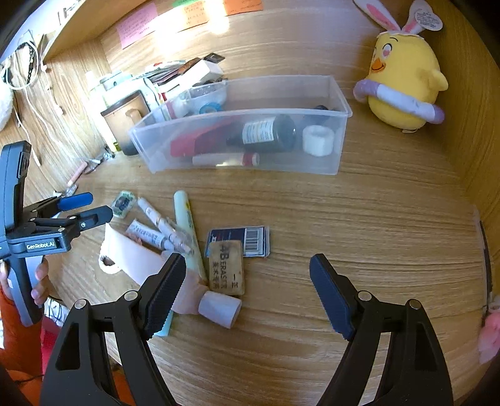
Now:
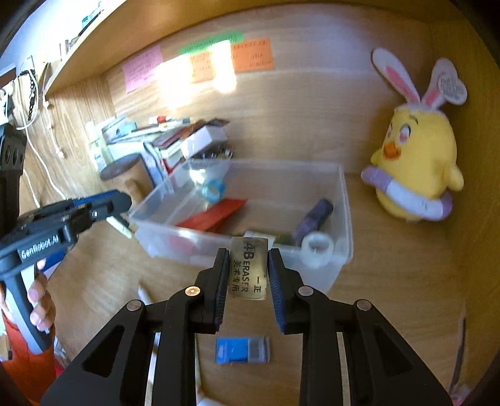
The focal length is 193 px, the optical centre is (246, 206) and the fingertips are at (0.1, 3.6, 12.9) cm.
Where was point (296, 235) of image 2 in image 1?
[296, 127]
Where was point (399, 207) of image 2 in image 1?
[390, 106]
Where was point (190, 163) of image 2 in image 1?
[189, 90]
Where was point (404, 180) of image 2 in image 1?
[392, 85]
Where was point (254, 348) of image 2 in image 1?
[252, 239]
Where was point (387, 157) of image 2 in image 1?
[373, 70]
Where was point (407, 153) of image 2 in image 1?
[391, 63]
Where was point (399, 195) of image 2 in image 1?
[389, 94]
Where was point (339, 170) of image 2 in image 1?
[330, 77]
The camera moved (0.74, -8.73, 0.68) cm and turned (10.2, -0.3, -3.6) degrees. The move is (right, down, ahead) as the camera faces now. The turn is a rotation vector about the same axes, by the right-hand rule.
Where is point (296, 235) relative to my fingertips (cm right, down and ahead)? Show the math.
Same point in image 1: (296, 127)
Lens distortion: too large to triangulate
Estimated depth ≈ 23.2 cm
Right of the camera = (x - centre x) · depth / focal length = (296 - 246) · 23.2 / 193 = 6.0 cm
Down from the camera = (y - centre y) · depth / focal length = (235 - 206) · 23.2 / 193 = 3.5 cm
From the fingertips = (right, down, depth) - fingertips = (6.0, 3.5, 23.2) - (0.1, 3.6, 12.9) = (5.9, -0.1, 10.3) cm
Would closing now pinch that exact spot? no
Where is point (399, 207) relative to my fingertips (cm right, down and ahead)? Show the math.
Same point in image 1: (390, 106)
Lens distortion: too large to triangulate
Estimated depth ≈ 20.3 cm
Right of the camera ≈ 20.9 cm
Down from the camera ≈ 0.1 cm
From the fingertips = (right, down, depth) - fingertips = (20.9, 0.1, 20.3) - (0.1, 3.6, 12.9) = (20.8, -3.5, 7.4) cm
Would closing now pinch that exact spot? no
